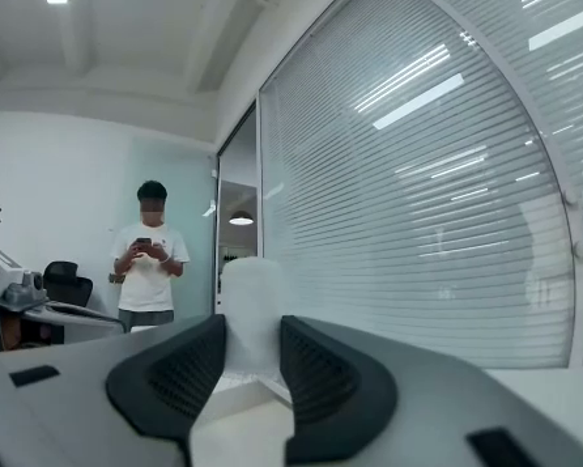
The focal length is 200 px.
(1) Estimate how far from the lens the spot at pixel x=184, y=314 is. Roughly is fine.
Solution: The spot at pixel x=184, y=314 is at a depth of 146 centimeters.
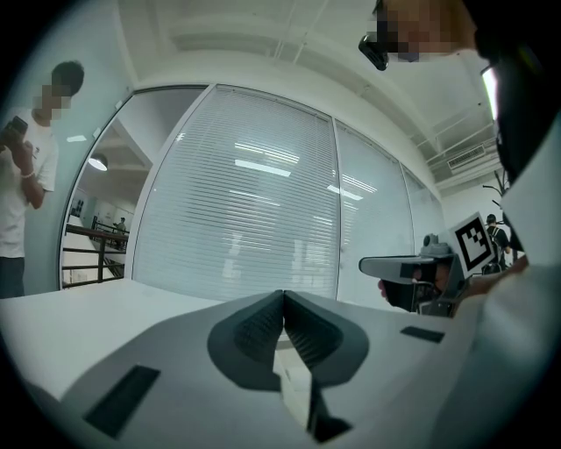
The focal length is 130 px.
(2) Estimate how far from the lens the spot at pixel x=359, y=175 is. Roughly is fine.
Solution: The spot at pixel x=359, y=175 is at a depth of 88 centimeters.
